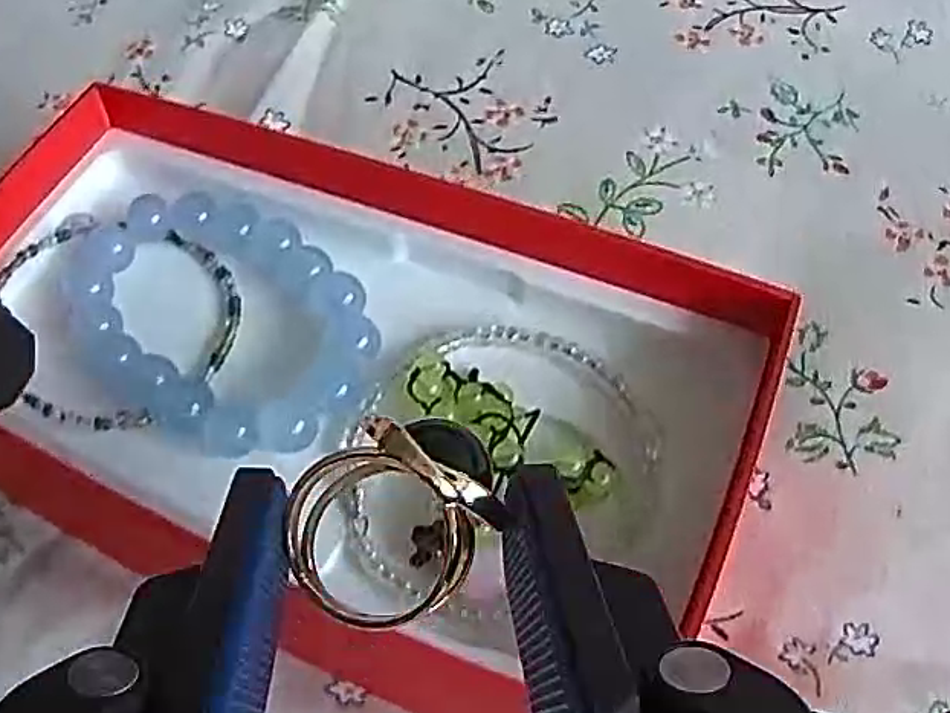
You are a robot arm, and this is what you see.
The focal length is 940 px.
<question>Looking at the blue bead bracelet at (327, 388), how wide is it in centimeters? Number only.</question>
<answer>5.3</answer>
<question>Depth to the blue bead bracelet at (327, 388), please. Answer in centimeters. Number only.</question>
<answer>18.8</answer>
